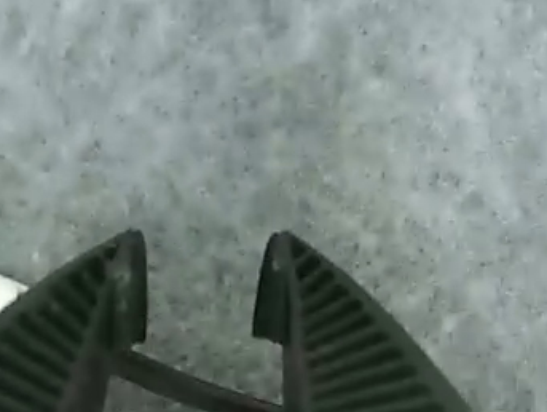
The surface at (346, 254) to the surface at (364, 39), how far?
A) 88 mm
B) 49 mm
B) 49 mm
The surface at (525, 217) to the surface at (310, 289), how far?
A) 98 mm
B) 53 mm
A) 98 mm
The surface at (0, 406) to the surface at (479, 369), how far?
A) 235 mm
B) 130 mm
B) 130 mm
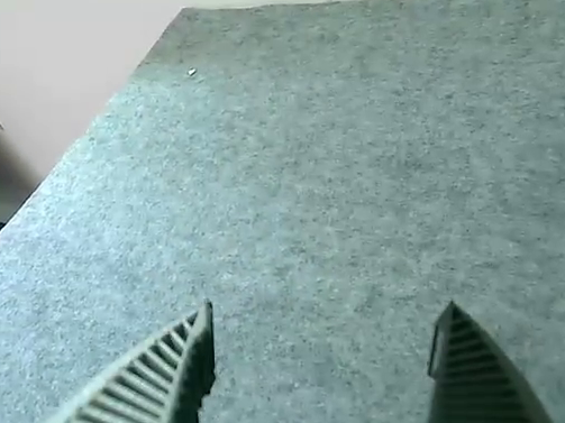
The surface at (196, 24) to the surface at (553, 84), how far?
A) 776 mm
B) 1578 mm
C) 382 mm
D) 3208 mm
C) 382 mm
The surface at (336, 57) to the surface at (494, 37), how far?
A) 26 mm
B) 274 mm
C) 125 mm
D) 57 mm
C) 125 mm
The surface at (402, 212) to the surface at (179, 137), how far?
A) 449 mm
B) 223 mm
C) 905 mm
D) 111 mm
B) 223 mm
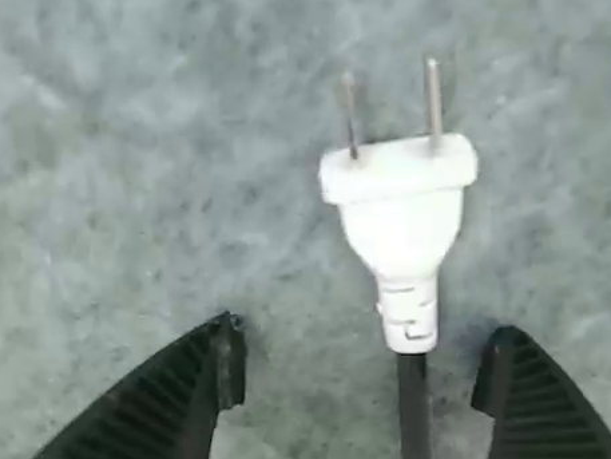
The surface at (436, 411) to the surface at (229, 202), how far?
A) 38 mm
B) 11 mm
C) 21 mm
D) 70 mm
D) 70 mm
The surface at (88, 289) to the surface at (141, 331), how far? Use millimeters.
14 mm
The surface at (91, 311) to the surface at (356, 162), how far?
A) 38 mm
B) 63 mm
B) 63 mm
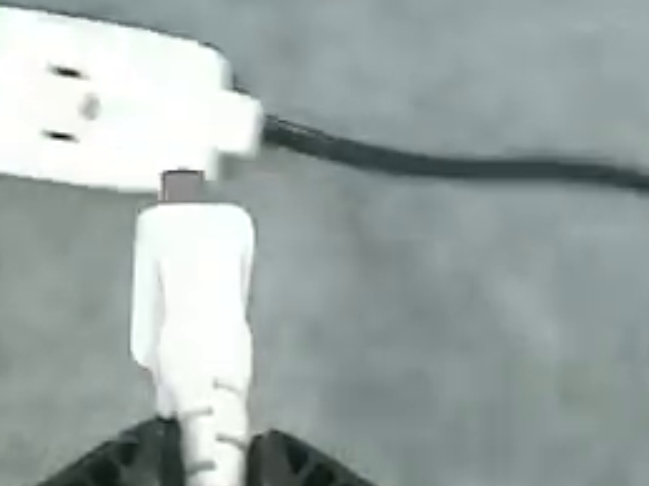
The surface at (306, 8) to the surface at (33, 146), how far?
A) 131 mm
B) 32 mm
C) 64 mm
C) 64 mm
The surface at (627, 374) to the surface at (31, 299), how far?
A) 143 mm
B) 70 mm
A) 143 mm
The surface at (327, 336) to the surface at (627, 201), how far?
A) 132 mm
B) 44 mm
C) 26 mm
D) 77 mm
D) 77 mm
